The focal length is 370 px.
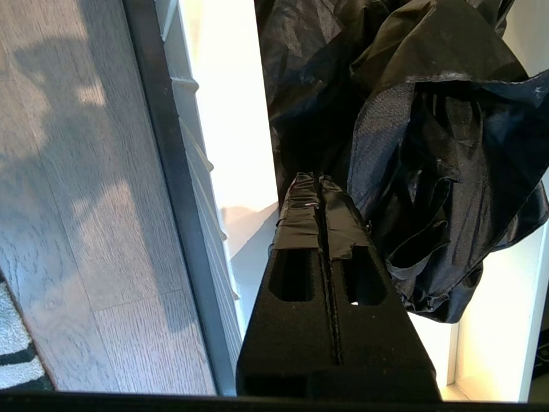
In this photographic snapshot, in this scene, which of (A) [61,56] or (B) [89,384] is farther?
(B) [89,384]

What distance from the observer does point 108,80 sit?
1.438 feet

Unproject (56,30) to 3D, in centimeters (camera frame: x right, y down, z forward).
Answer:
(-24.1, -19.5, 40.7)

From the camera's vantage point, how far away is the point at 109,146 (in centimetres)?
46.3

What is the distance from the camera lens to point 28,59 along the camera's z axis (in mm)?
409

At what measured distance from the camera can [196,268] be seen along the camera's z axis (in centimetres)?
55.3

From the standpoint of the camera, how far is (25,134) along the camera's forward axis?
43.1 centimetres

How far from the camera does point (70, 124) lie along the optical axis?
0.442 m

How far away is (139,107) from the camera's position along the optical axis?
45.8cm

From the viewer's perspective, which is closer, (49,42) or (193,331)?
(49,42)

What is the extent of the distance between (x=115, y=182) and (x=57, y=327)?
0.226 metres

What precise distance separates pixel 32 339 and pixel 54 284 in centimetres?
8.9

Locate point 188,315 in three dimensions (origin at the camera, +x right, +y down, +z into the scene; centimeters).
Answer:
(-13.6, 17.2, 57.8)

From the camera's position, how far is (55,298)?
501 mm

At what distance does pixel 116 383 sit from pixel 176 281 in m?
0.203

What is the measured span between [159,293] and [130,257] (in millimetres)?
74

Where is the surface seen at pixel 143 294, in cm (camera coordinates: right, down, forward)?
(-19.3, 13.1, 54.3)

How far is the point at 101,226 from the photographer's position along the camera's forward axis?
1.612 feet

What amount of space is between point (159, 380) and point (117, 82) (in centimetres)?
46.7

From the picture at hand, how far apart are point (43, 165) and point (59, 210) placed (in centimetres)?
6.0
